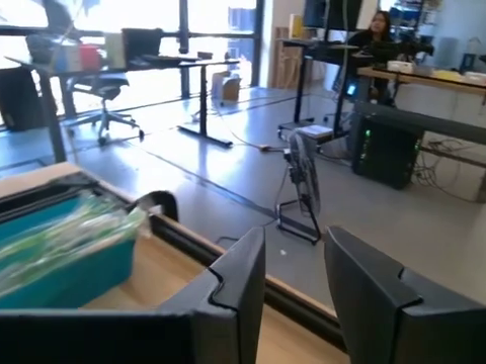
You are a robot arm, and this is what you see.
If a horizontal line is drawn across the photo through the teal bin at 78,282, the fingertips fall above it.
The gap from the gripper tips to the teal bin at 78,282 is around 337 mm.
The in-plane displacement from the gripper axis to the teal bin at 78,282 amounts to 216 mm left and 170 mm down.
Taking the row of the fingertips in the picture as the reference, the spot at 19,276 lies below it.
